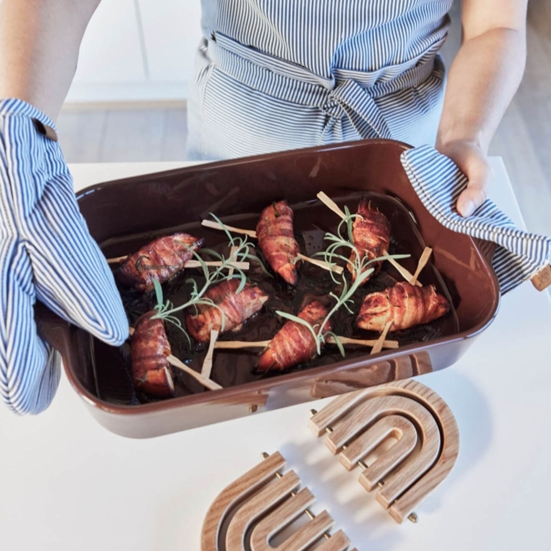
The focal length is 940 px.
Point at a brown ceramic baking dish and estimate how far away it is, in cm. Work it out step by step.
Position in the image: (241, 206)
Endpoints: (39, 318), (486, 242)
Size in the image = √((486 − 39)² + (318 − 242)²) = 453 px
Actual size ≈ 39.5 cm
Depth = focal length × actual size / size in the image = 940 × 39.5 / 453 = 82.0 cm
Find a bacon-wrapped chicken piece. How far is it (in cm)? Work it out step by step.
Position in the image: (401, 307)
Endpoints: (358, 316), (446, 300)
Size in the image = √((446 − 358)² + (316 − 300)²) = 89 px
Actual size ≈ 7.5 cm
Depth = focal length × actual size / size in the image = 940 × 7.5 / 89 = 79.2 cm
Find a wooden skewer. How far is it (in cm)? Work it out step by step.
Position in the image: (329, 341)
Endpoints: (214, 346), (397, 341)
Size in the image = √((397 − 214)² + (346 − 341)²) = 183 px
Actual size ≈ 15.2 cm
Depth = focal length × actual size / size in the image = 940 × 15.2 / 183 = 78.1 cm
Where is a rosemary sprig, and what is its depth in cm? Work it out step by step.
Position in the image: (346, 290)
Endpoints: (317, 351), (361, 216)
Size in the image = √((361 − 317)² + (351 − 216)²) = 142 px
Actual size ≈ 12.6 cm
Depth = focal length × actual size / size in the image = 940 × 12.6 / 142 = 83.4 cm
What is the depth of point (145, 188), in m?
0.827
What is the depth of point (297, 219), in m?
0.879
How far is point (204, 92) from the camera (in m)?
1.018
